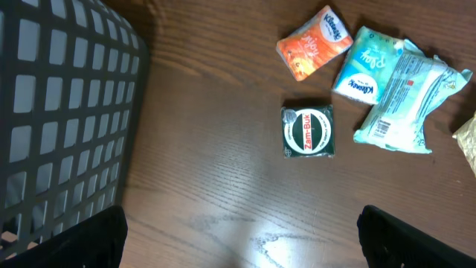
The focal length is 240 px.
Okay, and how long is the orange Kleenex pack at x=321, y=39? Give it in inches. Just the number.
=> 2.9
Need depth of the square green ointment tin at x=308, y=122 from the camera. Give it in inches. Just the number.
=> 11.5
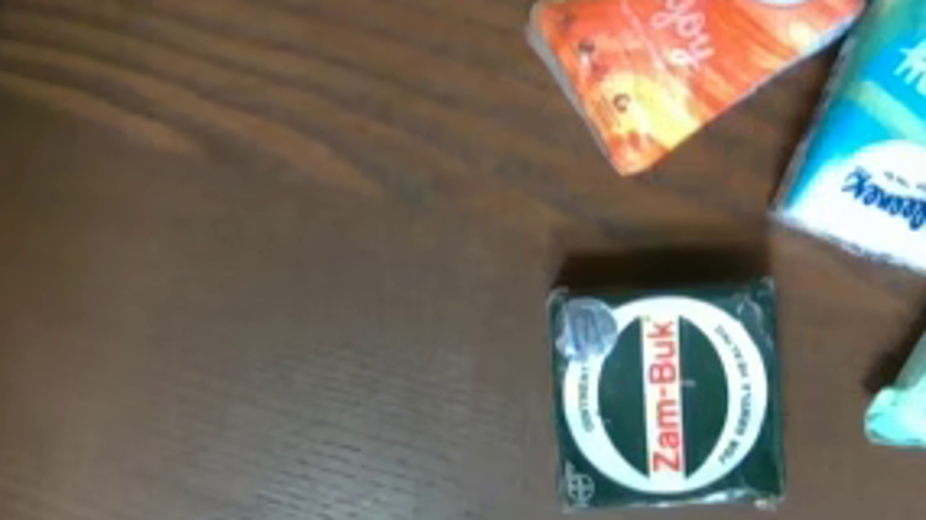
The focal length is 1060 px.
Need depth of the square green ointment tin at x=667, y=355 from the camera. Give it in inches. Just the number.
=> 11.5
